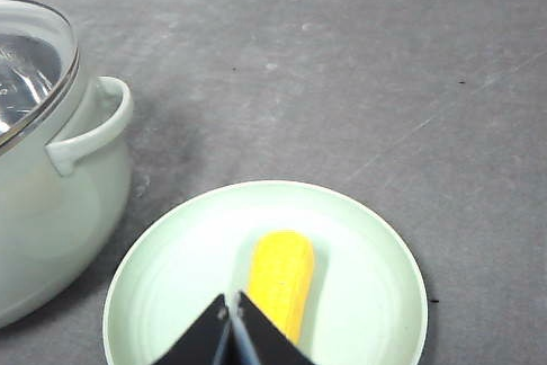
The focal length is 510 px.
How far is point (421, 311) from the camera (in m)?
0.296
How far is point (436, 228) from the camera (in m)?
0.366
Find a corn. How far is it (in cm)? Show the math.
Pixel: (279, 283)
Endpoints: (249, 277), (307, 289)
Span in the image = sqrt((307 - 249)^2 + (289 - 277)^2) = 59 px
Physical span ≈ 3.7 cm
Depth = focal length * physical span / span in the image = 510 * 3.7 / 59 = 32.0 cm
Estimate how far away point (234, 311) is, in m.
0.119
